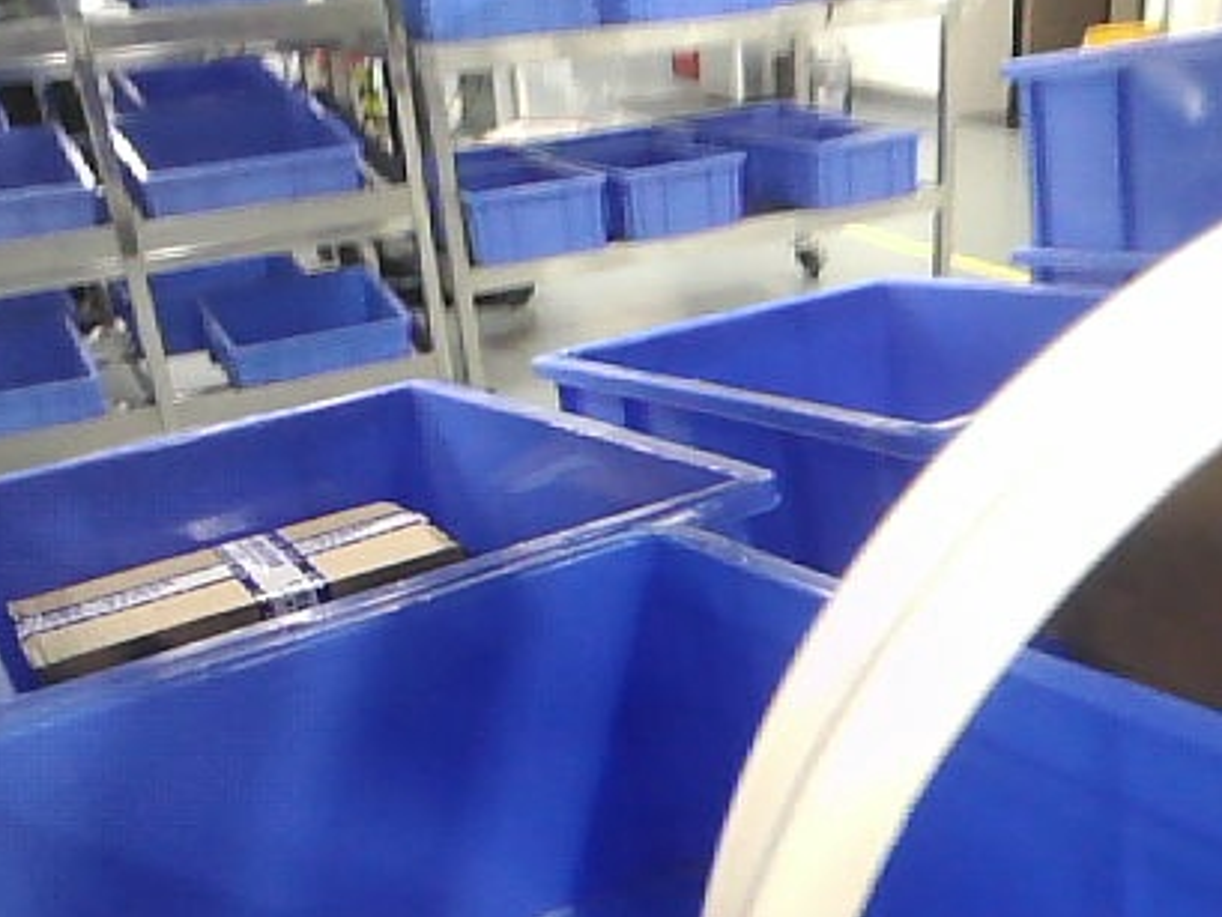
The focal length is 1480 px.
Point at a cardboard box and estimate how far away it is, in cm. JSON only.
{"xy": [126, 616], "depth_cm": 86.6}
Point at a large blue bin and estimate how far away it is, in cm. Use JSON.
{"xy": [198, 915], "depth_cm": 56.8}
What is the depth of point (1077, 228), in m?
1.311
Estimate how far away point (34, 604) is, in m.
0.904
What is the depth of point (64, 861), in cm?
53.7
